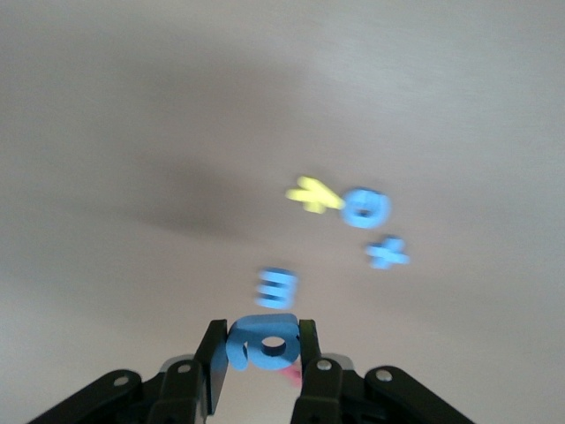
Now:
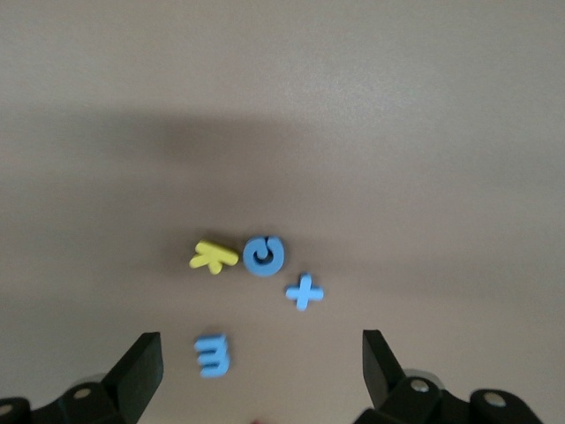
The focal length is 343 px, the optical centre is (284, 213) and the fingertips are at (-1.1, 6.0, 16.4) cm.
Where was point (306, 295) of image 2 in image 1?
[392, 256]
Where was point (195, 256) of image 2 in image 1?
[300, 189]
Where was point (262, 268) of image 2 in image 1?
[358, 220]
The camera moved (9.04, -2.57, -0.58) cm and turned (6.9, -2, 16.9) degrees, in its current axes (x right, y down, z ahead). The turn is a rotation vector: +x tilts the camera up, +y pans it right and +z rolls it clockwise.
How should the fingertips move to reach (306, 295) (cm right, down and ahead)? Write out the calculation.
In image 1: (392, 256)
Lens distortion: small
With the camera's turn undone = (392, 256) rotated by (-6.9, 2, -16.9) degrees = (421, 263)
Shift in x = 421 - 306 = 115 px
Pixels from centre = 421 - 284 = 137 px
Depth = (focal length * move right - pixels from centre * move ahead) / shift = (343 * 9.04 - 137 * (-0.58)) / 115 = (3100.72 - (-79.46)) / 115 = 3180.18 / 115 = 27.7 cm
Right of the camera = (x - centre x) * depth / focal length = (306 - 284) * 27.7 / 343 = 1.8 cm
Down from the camera = (y - centre y) * depth / focal length = (295 - 213) * 27.7 / 343 = 6.6 cm
From the fingertips = (right, down, depth) - fingertips = (1.8, 6.6, 27.7) - (-1.1, 6.0, 16.4) = (2.9, 0.6, 11.3) cm
Between the fingers? no
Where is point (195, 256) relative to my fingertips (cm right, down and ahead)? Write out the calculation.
In image 1: (300, 189)
Lens distortion: small
With the camera's turn undone = (300, 189) rotated by (-6.9, 2, -16.9) degrees = (310, 224)
Shift in x = 310 - 195 = 115 px
Pixels from centre = 310 - 284 = 26 px
Depth = (focal length * move right - pixels from centre * move ahead) / shift = (343 * 9.04 - 26 * (-0.58)) / 115 = (3100.72 - (-15.08)) / 115 = 3115.8 / 115 = 27.1 cm
Right of the camera = (x - centre x) * depth / focal length = (195 - 284) * 27.1 / 343 = -7.0 cm
Down from the camera = (y - centre y) * depth / focal length = (256 - 213) * 27.1 / 343 = 3.4 cm
From the fingertips = (right, down, depth) - fingertips = (-7.0, 3.4, 27.1) - (-1.1, 6.0, 16.4) = (-5.9, -2.6, 10.7) cm
Between the fingers? no
